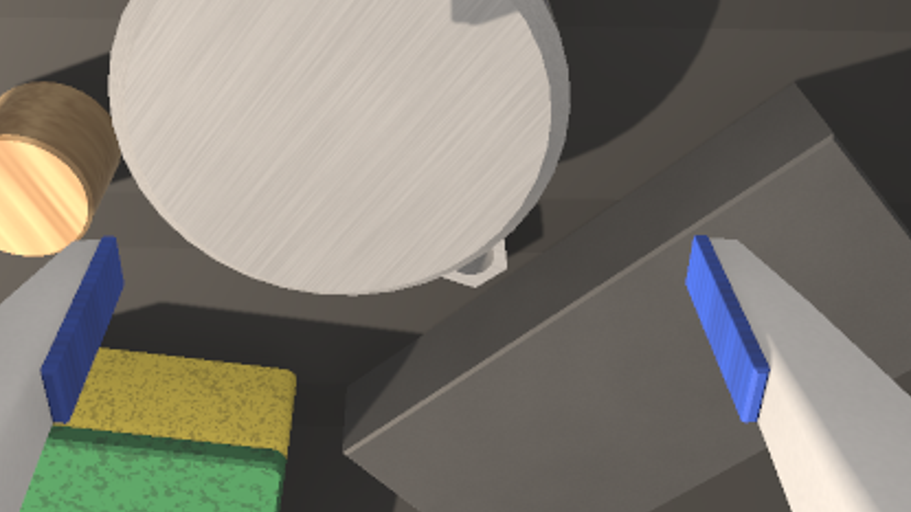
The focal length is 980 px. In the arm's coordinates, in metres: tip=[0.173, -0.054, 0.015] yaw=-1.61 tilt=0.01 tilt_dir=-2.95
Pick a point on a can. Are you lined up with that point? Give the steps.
Can: pixel (341, 73)
Going straight down, the gripper lands at: (403, 101)
Error right in the image ~ -0.011 m
Error up in the image ~ 0.006 m
Image right, in the arm's axes = (cos(yaw), sin(yaw)) = (cos(-1.61), sin(-1.61)) = (-0.039, -0.999)
Image up, in the arm's axes = (-sin(yaw), cos(yaw)) = (0.999, -0.039)
Move = error right * image right + error up * image up = -0.011 * (-0.039, -0.999) + 0.006 * (0.999, -0.039) = (0.006, 0.011) m
Goal = tip + move = (0.173, -0.054) + (0.006, 0.011) = (0.179, -0.043) m
Distance to move = sqrt(0.006**2 + 0.011**2) = 0.013 m
Lined up (within 0.02 m)? 0.013 < 0.02, so yes
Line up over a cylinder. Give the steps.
Cylinder: pixel (34, 170)
Going straight down, the gripper lands at: (403, 101)
Error right in the image ~ -0.073 m
Error up in the image ~ -0.021 m
Image right, in the arm's axes = (cos(yaw), sin(yaw)) = (cos(-1.61), sin(-1.61)) = (-0.039, -0.999)
Image up, in the arm's axes = (-sin(yaw), cos(yaw)) = (0.999, -0.039)
Move = error right * image right + error up * image up = -0.073 * (-0.039, -0.999) + (-0.021) * (0.999, -0.039) = (-0.018, 0.074) m
Goal = tip + move = (0.173, -0.054) + (-0.018, 0.074) = (0.155, 0.020) m
Distance to move = sqrt((-0.018)**2 + 0.074**2) = 0.076 m
Lined up already (within 0.02 m)? 0.076 >= 0.02, so no
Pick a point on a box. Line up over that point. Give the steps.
Box: pixel (624, 350)
Going straight down, the gripper lands at: (403, 101)
Error right in the image ~ 0.050 m
Error up in the image ~ -0.069 m
Image right, in the arm's axes = (cos(yaw), sin(yaw)) = (cos(-1.61), sin(-1.61)) = (-0.039, -0.999)
Image up, in the arm's axes = (-sin(yaw), cos(yaw)) = (0.999, -0.039)
Move = error right * image right + error up * image up = 0.050 * (-0.039, -0.999) + (-0.069) * (0.999, -0.039) = (-0.071, -0.047) m
Goal = tip + move = (0.173, -0.054) + (-0.071, -0.047) = (0.102, -0.101) m
Distance to move = sqrt((-0.071)**2 + (-0.047)**2) = 0.085 m
Lined up already (within 0.02 m)? 0.085 >= 0.02, so no
